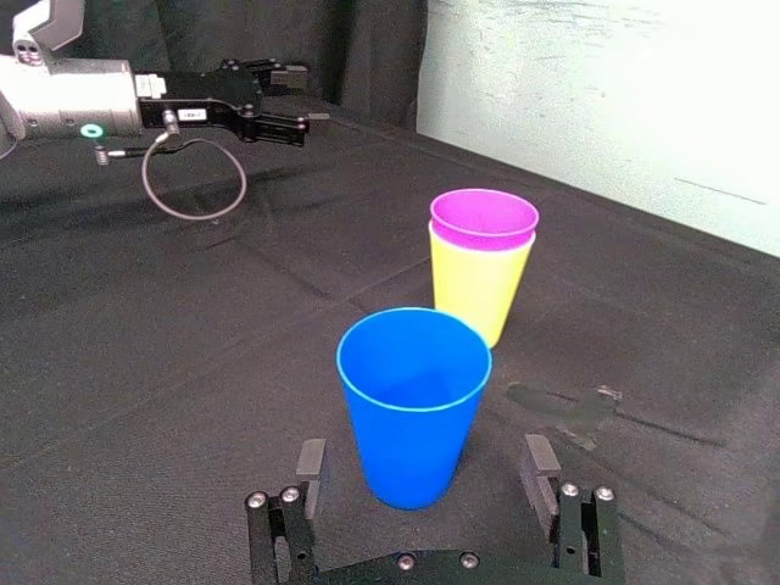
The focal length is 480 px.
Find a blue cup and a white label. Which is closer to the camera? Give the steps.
Blue cup: pixel (416, 366), depth ≈ 24.0 cm
White label: pixel (196, 115), depth ≈ 38.6 cm
Compare the depths: 24.0 < 38.6
Closer to the camera: blue cup
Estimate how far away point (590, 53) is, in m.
0.739
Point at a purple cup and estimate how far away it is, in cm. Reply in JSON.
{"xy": [485, 219], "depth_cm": 31.6}
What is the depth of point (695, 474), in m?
0.247
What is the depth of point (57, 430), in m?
0.263
